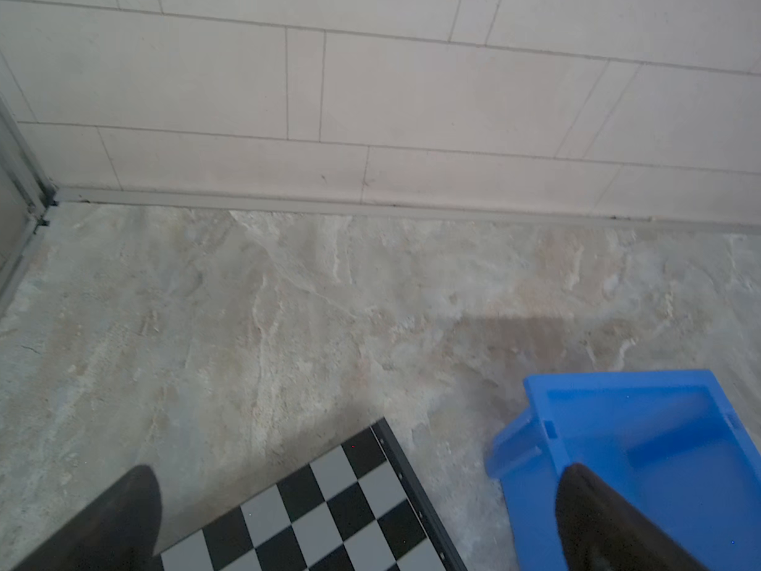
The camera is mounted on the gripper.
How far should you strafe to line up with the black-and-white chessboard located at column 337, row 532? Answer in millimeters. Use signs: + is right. -19
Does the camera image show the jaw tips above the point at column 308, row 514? Yep.
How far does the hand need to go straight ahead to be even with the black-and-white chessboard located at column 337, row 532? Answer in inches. 4.1
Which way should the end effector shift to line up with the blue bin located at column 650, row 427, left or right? right
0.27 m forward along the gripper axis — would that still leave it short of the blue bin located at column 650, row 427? Nope.
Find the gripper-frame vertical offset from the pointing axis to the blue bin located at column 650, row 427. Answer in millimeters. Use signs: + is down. 217
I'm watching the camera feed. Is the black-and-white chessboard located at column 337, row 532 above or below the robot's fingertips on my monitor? Below.
